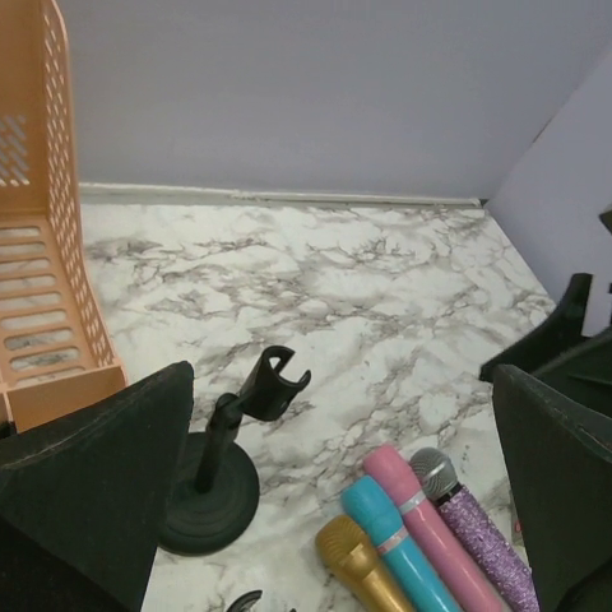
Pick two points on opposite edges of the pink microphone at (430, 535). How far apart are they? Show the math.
Physical span ≈ 3.4 cm
Endpoints: (418, 544), (445, 525)
Apparent span = √((445 − 418)² + (544 − 525)²) = 33 px
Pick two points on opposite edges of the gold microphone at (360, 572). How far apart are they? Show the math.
Physical span ≈ 3.7 cm
Endpoints: (344, 583), (380, 561)
Apparent span = √((380 − 344)² + (583 − 561)²) = 42 px
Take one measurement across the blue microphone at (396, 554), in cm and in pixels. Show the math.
Physical span ≈ 3.4 cm
Endpoints: (386, 562), (415, 541)
Apparent span = √((415 − 386)² + (562 − 541)²) = 36 px
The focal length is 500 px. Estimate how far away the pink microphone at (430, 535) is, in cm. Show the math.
Distance from the camera = focal length × physical span ÷ apparent span = 500 × 3.4 ÷ 33 = 51.5 cm
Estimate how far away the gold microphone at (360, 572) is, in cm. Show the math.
Distance from the camera = focal length × physical span ÷ apparent span = 500 × 3.7 ÷ 42 = 44.0 cm
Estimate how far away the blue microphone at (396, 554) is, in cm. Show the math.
Distance from the camera = focal length × physical span ÷ apparent span = 500 × 3.4 ÷ 36 = 47.2 cm
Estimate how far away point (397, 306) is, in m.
0.742
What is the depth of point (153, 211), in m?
0.653
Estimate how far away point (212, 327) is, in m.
0.584
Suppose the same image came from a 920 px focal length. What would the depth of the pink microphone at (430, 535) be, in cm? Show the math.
Distance from the camera = focal length × physical span ÷ apparent span = 920 × 3.4 ÷ 33 = 94.8 cm
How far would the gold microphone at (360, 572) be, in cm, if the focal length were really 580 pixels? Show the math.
Distance from the camera = focal length × physical span ÷ apparent span = 580 × 3.7 ÷ 42 = 51.1 cm
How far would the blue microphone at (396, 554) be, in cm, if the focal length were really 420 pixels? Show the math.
Distance from the camera = focal length × physical span ÷ apparent span = 420 × 3.4 ÷ 36 = 39.7 cm
